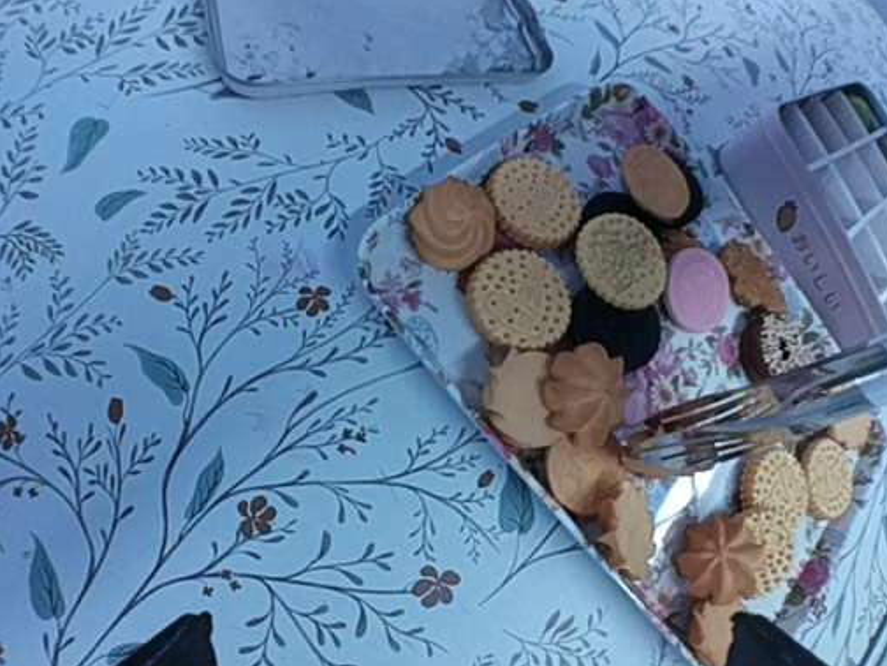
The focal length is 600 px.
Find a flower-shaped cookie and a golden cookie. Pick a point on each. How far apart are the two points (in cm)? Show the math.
Flower-shaped cookie: pixel (583, 392), depth: about 23.9 cm
Golden cookie: pixel (516, 291), depth: about 25.8 cm
Gap across the image: about 4.9 cm
Depth gap = 25.8 - 23.9 = 1.9 cm
Total distance = sqrt(gap across the image^2 + depth gap^2) = sqrt(4.9^2 + 1.9^2) = 5.3 cm
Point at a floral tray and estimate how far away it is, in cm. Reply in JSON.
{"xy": [586, 133], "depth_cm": 31.5}
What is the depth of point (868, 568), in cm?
31.7
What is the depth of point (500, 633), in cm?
23.1
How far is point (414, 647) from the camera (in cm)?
21.8
